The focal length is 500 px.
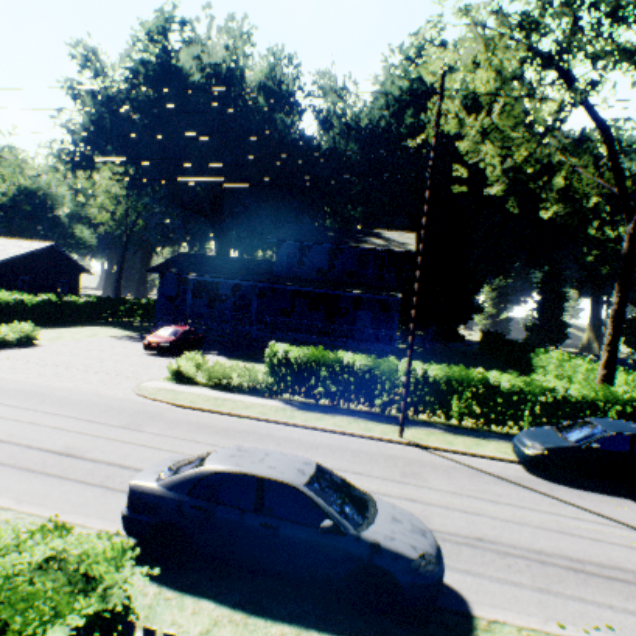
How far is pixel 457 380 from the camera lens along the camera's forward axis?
63.2 feet

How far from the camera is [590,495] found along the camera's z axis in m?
13.4

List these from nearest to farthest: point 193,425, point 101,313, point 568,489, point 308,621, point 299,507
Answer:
point 308,621 → point 299,507 → point 568,489 → point 193,425 → point 101,313

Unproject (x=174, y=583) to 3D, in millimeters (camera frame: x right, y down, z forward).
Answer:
(-2020, 3724, 6914)

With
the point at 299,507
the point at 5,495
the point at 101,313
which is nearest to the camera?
the point at 299,507

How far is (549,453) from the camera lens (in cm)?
1437

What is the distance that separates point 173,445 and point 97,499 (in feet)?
12.3

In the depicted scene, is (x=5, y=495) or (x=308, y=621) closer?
(x=308, y=621)

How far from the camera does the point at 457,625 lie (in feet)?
22.6

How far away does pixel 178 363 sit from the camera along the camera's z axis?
2175cm

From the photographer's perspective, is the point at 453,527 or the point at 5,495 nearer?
the point at 5,495

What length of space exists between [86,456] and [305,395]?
9.94 m

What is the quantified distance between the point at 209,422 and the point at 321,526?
9.77m

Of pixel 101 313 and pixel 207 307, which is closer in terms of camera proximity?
pixel 207 307

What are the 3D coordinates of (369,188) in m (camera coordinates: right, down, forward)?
(6.42, -16.57, 63.98)

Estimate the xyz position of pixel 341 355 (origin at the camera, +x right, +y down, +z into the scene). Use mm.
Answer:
(888, 1478, 20028)

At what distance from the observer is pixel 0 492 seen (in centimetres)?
919

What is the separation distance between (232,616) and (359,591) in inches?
69.3

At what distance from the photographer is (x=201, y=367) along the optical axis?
21061mm

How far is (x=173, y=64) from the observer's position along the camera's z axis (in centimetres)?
5502

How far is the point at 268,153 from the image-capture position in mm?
50711

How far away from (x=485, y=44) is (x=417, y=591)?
2228 cm

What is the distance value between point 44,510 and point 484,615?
7.45 m
